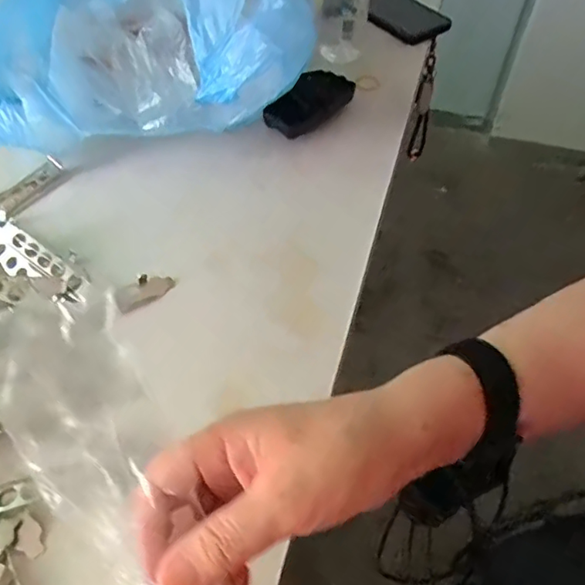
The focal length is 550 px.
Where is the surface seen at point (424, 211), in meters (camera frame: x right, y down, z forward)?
(0.220, -0.134, 0.931)

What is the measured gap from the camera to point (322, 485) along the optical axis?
238mm

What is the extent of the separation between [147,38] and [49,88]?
0.117m

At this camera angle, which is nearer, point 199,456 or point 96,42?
point 199,456

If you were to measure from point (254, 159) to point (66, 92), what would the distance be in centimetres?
20.8

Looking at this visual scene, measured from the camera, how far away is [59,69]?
0.570m

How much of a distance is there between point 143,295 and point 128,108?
0.229 m

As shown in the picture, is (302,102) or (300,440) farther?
(302,102)

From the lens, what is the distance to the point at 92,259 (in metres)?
0.494

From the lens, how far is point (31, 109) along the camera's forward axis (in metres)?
0.525

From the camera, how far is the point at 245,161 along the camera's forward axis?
0.569m

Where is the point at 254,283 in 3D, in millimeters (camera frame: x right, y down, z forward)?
(-33, -7, 473)

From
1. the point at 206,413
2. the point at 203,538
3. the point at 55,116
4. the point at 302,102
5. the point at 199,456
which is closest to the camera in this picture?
the point at 203,538

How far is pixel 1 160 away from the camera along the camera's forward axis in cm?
59.5

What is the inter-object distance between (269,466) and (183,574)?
0.188ft

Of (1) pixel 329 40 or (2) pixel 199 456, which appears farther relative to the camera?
(1) pixel 329 40

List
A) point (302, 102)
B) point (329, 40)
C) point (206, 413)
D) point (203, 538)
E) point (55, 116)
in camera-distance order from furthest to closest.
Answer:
point (329, 40) → point (302, 102) → point (55, 116) → point (206, 413) → point (203, 538)

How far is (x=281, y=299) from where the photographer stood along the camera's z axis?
0.460 metres

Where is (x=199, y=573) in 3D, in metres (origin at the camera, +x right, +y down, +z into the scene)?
(-0.040, 0.120, 0.232)

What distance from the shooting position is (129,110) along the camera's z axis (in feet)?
1.866

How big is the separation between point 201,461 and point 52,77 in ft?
1.560

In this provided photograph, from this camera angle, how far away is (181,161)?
0.537 metres
